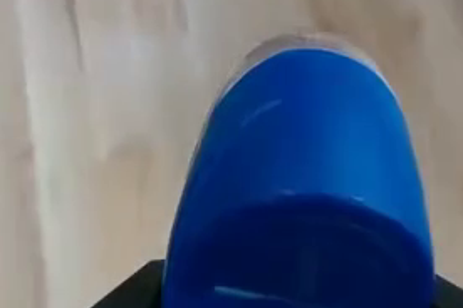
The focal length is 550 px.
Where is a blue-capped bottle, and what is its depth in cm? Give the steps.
Location: (296, 300)
Edge pixels: (176, 213), (434, 292)
Span in the image = sqrt((434 - 176)^2 + (292 - 213)^2) = 270 px
Actual span: about 3.9 cm
Distance = focal length * actual span / span in the image = 550 * 3.9 / 270 = 7.9 cm
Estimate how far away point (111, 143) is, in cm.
40.7
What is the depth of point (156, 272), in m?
0.099
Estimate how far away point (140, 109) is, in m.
0.415
